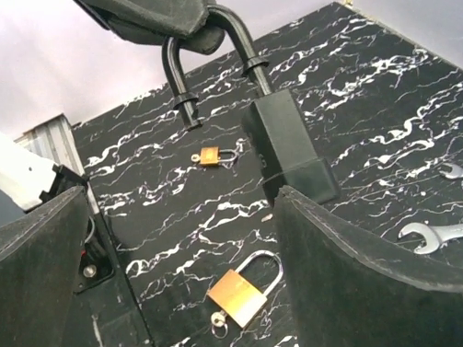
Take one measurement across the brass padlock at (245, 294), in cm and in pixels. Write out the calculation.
Real span ≈ 6.5 cm
Opposite edges: (225, 274), (260, 309)
Span in the image = √((260 - 225)² + (309 - 274)²) = 49 px
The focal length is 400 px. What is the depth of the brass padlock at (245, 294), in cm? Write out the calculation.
Distance from the camera = focal length · real span / span in the image = 400 · 6.5 / 49 = 53.1 cm
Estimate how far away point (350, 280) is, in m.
0.080
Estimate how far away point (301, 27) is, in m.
0.925
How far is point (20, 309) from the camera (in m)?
0.088
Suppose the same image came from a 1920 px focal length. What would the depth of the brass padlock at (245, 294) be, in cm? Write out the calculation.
Distance from the camera = focal length · real span / span in the image = 1920 · 6.5 / 49 = 254.7 cm
